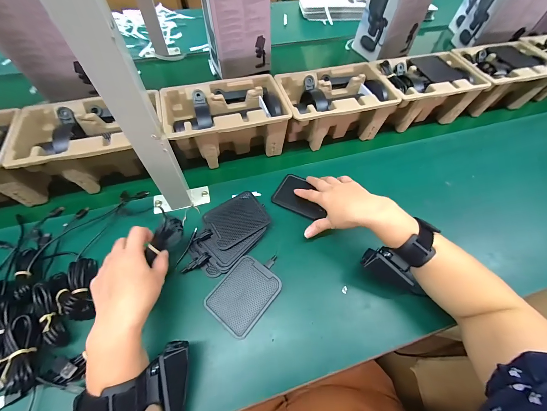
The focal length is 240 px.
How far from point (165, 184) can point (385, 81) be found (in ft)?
1.592

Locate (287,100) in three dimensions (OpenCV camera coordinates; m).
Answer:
(0.026, -0.200, 0.448)

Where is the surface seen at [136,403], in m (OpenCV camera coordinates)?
(-0.135, 0.195, 0.232)

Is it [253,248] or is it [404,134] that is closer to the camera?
[253,248]

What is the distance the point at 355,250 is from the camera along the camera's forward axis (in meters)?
0.384

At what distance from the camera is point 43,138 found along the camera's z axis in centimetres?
40.4

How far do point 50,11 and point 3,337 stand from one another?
368mm

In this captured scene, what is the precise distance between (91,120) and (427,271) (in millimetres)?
588

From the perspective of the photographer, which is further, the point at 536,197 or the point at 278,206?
the point at 536,197

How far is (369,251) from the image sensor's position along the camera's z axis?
348 millimetres

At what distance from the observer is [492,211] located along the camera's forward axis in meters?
0.493

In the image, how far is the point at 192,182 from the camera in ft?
1.533

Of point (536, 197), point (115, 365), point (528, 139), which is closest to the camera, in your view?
point (115, 365)

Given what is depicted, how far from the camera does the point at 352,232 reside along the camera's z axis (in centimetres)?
38.9

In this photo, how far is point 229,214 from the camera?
0.408m

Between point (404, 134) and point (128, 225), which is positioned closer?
point (128, 225)

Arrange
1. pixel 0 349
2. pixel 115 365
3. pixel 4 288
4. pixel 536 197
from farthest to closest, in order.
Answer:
pixel 536 197
pixel 4 288
pixel 0 349
pixel 115 365

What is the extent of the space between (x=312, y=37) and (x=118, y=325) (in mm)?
1033

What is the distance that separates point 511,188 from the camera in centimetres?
51.4

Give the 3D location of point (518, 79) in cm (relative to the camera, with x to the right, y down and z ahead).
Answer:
(55.3, -28.4, 53.2)

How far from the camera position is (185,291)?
36.3 cm

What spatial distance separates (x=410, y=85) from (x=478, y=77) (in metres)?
0.162

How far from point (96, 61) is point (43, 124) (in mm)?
308
